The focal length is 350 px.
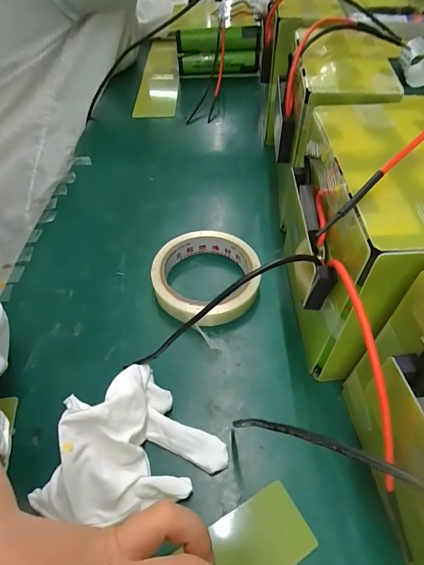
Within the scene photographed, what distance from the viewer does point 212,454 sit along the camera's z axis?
0.23 metres

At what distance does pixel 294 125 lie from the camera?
316 mm

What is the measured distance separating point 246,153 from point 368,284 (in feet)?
1.24

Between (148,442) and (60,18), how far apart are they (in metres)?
0.54

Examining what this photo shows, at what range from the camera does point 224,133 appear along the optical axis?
52.5 cm

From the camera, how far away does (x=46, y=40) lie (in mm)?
488

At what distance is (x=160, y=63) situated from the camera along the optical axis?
2.447 feet

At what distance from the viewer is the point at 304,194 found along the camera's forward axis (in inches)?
9.77

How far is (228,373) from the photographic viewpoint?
27.8 centimetres

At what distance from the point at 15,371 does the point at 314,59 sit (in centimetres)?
37.4

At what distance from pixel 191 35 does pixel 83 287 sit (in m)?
0.47

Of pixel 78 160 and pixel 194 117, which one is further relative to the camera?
pixel 194 117

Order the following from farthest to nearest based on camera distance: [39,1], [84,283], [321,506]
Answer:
1. [39,1]
2. [84,283]
3. [321,506]

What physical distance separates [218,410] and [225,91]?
21.84 inches

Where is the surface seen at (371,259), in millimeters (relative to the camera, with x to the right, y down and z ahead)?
(77, -11, 167)

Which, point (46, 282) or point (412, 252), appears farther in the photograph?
point (46, 282)

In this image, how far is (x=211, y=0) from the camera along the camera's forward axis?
50.9 centimetres

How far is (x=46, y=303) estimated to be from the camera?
31.8 centimetres

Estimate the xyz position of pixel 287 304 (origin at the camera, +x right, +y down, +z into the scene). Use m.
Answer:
(0.068, 0.020, 0.316)

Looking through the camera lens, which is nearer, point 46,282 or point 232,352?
point 232,352

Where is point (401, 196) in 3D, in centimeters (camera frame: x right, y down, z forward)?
(9.8, -4.5, 18.0)

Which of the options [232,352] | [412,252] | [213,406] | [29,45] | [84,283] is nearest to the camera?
[412,252]

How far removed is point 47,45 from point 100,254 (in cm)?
34.4
